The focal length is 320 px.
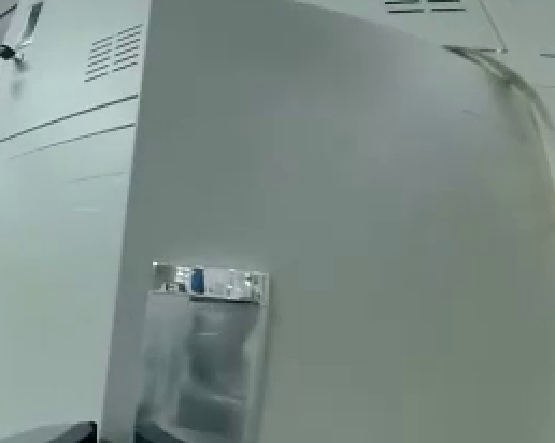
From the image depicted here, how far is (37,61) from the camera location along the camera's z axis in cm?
32.9

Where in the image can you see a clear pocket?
(203, 340)

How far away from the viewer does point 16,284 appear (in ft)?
0.755

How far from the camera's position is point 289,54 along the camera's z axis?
0.529 ft

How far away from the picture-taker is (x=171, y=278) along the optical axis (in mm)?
112

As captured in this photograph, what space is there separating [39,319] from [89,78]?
10.16 inches

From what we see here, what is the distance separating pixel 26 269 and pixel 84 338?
0.327 ft

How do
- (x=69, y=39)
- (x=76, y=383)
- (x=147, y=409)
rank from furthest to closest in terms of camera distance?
(x=69, y=39), (x=76, y=383), (x=147, y=409)

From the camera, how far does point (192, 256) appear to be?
0.384 feet

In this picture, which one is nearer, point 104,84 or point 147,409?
point 147,409

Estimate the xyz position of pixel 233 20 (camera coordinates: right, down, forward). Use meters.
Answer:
(-0.014, -0.100, 0.156)

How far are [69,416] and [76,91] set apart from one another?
1.066 feet

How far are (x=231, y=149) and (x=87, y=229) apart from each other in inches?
6.92

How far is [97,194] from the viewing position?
0.248 m

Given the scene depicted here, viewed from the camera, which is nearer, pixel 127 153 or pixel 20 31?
pixel 127 153

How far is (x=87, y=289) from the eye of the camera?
0.727 feet

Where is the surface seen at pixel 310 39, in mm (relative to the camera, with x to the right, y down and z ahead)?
(22, -92, 170)

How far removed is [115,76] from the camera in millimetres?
290
